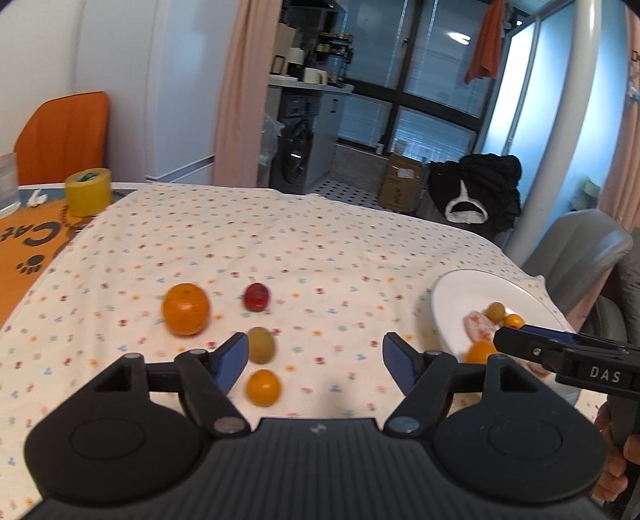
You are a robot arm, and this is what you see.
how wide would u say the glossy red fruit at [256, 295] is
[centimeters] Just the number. 2.4
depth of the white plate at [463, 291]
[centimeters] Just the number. 31.4
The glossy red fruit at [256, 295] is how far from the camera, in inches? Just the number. 10.3
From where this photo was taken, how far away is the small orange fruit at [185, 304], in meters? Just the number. 0.213
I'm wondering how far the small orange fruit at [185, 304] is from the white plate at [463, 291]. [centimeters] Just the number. 28.9
